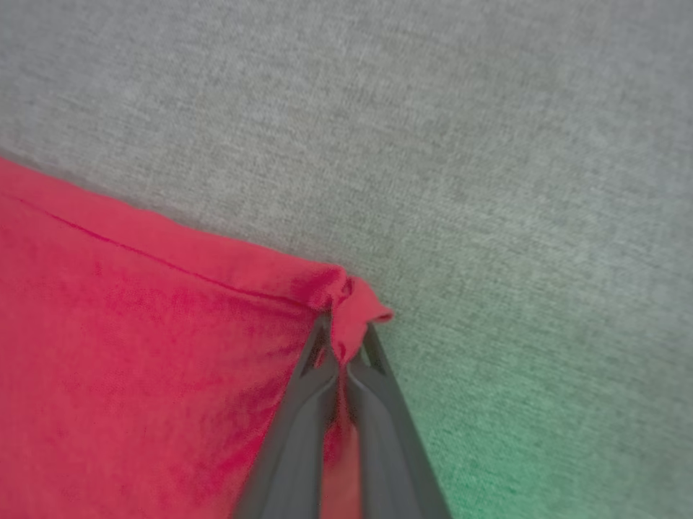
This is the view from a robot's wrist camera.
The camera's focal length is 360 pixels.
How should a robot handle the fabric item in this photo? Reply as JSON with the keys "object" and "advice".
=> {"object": "red cloth", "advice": "Pinch it firmly by a corner or edge, then lift slowly so it doesn't slip or bunch up."}
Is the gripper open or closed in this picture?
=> Closed, pinching the cloth
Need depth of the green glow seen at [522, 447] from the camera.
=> 9.5 centimetres
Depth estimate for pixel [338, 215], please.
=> 10.0 centimetres
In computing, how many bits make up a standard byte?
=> Eight bits
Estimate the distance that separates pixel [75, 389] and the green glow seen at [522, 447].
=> 11.9 centimetres
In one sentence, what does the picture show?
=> A gripper with two dark fingers pinches the corner of a red cloth on a grey, woven-looking surface with a greenish tint at the lower right.
